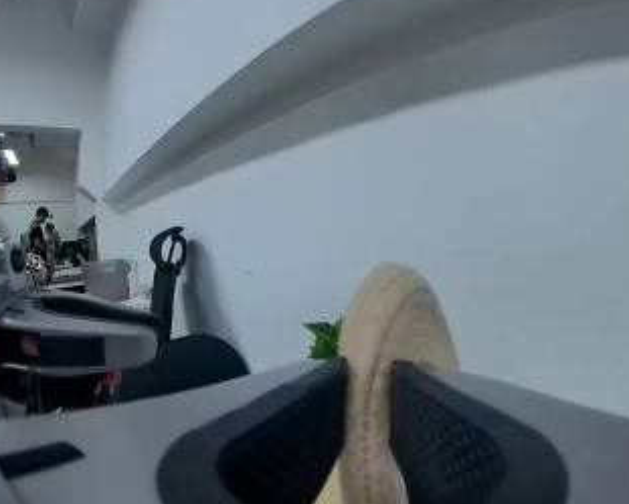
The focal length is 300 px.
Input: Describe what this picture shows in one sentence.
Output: A gripper with dark, textured finger pads holds a beige, fabric-like object in front of a white wall, with a bit of green leaf behind it and people and equipment in the background at the left.
Input: distance between the spot at (x=183, y=142) and the point at (x=379, y=322)? Answer in a sentence.
Output: They're about 128.5 centimetres apart.
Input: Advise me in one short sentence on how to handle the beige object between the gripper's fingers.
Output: Keep a gentle, steady grip on it so that it doesn't get squashed or slip out.
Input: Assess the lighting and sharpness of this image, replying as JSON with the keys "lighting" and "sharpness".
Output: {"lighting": "fairly dim and cool-toned", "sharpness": "soft, with little fine detail"}
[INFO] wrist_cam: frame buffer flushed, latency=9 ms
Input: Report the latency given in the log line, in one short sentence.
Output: The logged latency is 9 ms.
